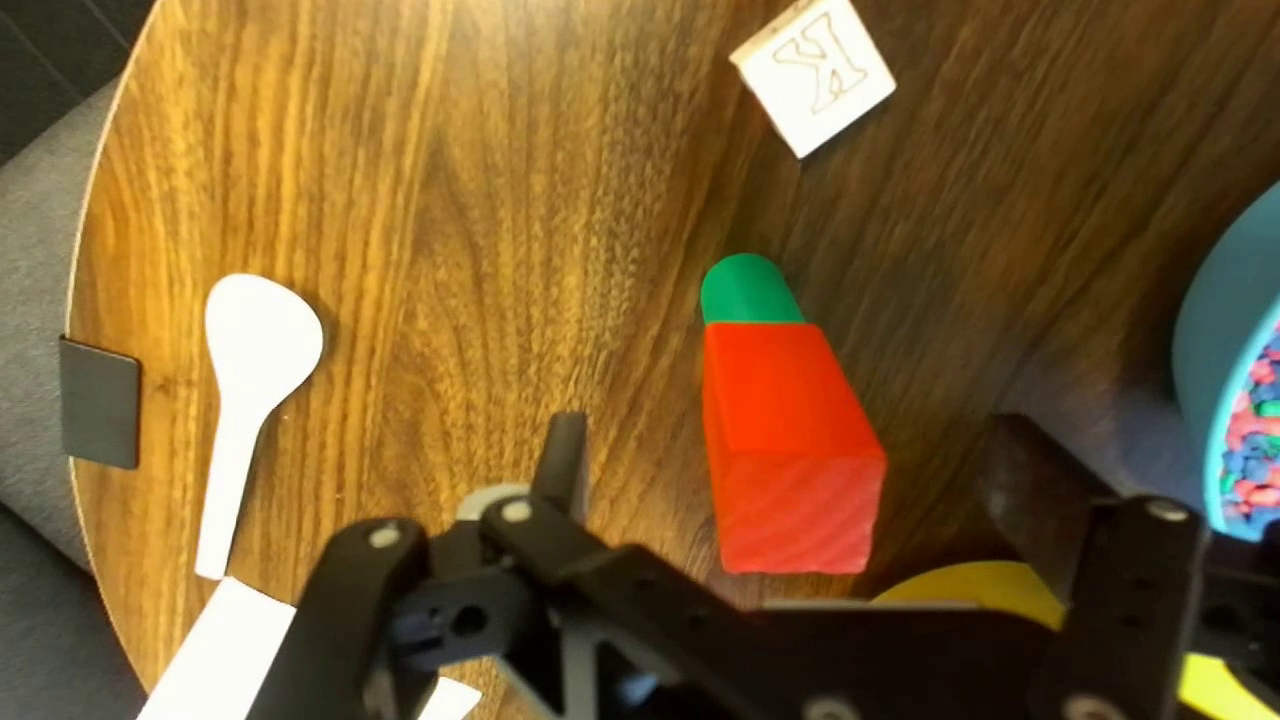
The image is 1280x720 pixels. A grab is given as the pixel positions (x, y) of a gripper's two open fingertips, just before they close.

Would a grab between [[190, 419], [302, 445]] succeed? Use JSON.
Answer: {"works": true}

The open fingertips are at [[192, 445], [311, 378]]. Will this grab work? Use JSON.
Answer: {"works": false, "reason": "finger_hits_object"}

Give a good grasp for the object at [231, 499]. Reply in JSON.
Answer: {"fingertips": [[194, 405], [307, 433]]}

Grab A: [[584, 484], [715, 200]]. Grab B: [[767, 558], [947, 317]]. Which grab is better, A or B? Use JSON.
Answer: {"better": "B", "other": "misses"}

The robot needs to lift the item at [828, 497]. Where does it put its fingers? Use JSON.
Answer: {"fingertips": [[660, 429], [889, 432]]}

